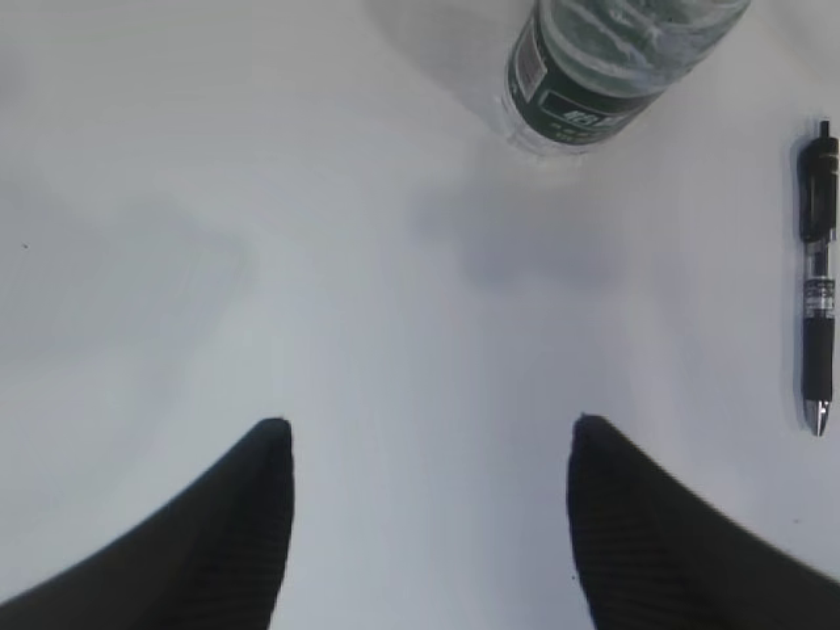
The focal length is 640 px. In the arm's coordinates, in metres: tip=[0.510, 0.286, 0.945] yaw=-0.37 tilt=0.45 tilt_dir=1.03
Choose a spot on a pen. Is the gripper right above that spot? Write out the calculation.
Pen: pixel (817, 281)
Going straight down, the gripper lands at: (396, 393)
Gap right in the picture ≈ 0.186 m
Gap up in the picture ≈ 0.052 m
Picture right, in the arm's axes = (cos(yaw), sin(yaw)) = (cos(-0.37), sin(-0.37)) = (0.932, -0.362)
Picture up, in the arm's axes = (-sin(yaw), cos(yaw)) = (0.362, 0.932)
Move = gap right × picture right + gap up × picture up = 0.186 × (0.932, -0.362) + 0.052 × (0.362, 0.932) = (0.192, -0.019) m
Target = tip + move = (0.510, 0.286) + (0.192, -0.019) = (0.702, 0.267) m
Distance to move = √(0.192² + (-0.019)²) = 0.193 m
Lined up (within 0.02 m)? 0.193 ≥ 0.02, so no
